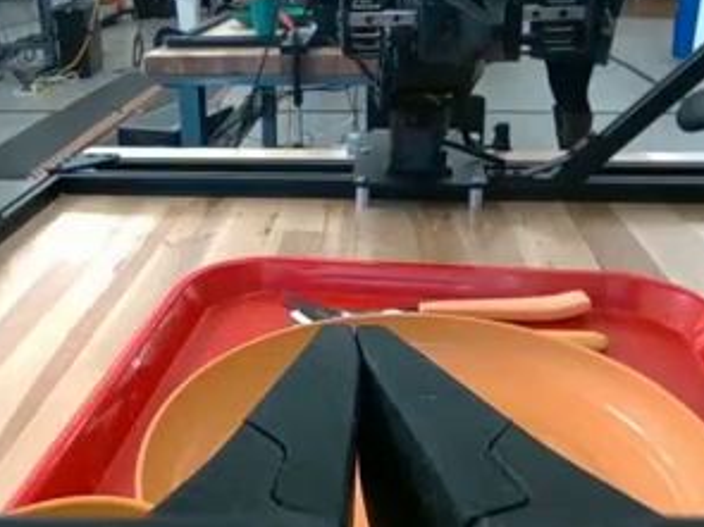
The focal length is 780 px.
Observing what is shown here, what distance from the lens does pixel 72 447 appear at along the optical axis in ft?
1.20

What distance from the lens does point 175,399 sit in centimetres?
37.8

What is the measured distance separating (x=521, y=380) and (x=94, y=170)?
0.54 m

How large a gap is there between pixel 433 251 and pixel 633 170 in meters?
0.27

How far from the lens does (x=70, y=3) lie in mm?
5105

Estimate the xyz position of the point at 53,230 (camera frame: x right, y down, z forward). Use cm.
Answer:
(-27.3, -3.0, 68.6)

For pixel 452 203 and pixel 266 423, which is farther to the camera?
pixel 452 203

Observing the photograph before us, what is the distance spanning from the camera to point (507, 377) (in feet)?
1.41

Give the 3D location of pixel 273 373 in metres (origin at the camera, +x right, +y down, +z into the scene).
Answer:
(-0.044, 0.059, 0.422)

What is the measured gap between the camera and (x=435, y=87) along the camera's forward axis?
0.72 m

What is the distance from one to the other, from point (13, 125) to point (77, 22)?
1.03 meters

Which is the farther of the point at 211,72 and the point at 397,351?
the point at 211,72

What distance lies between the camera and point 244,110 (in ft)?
7.42

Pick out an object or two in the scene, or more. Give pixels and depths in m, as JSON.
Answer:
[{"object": "plate", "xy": [643, 437], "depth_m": 0.373}]

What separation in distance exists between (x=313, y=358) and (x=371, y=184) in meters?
0.66

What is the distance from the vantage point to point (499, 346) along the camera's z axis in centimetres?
43.8

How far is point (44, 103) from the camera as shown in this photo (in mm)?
5024

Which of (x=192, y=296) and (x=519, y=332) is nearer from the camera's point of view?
(x=519, y=332)
